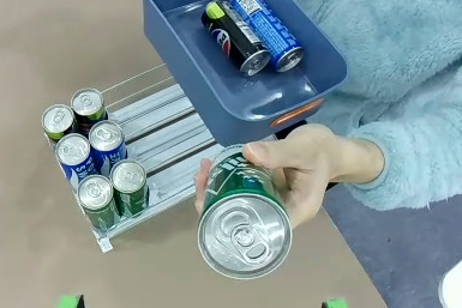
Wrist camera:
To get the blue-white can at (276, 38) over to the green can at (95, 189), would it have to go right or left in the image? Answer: left
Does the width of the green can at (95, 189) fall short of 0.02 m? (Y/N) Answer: N
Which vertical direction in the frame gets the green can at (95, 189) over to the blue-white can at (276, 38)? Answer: up
